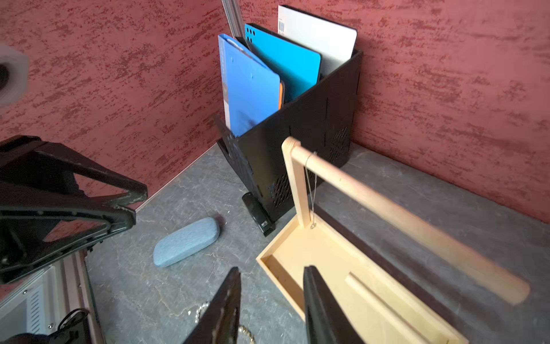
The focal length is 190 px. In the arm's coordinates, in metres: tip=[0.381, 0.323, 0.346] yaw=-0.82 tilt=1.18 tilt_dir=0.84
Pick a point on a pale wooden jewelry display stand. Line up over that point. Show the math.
Pale wooden jewelry display stand: at (388, 316)
Where the gripper would land: (312, 328)
Gap right in the picture ≈ 0.095 m
Gap up in the picture ≈ 0.002 m
Picture right, in the arm's axes = (cos(yaw), sin(yaw)) = (cos(-0.82), sin(-0.82)) = (0.682, -0.731)
Picture up, in the arm's axes = (-sin(yaw), cos(yaw)) = (0.731, 0.682)
Move = gap right · picture right + gap up · picture up = 0.095 · (0.682, -0.731) + 0.002 · (0.731, 0.682) = (0.066, -0.068) m
Target = tip + move = (0.381, 0.323) + (0.066, -0.068) = (0.447, 0.255) m
Distance to move = √(0.066² + (-0.068)²) = 0.095 m
Lined up before moving (within 0.02 m)? 0.095 ≥ 0.02, so no
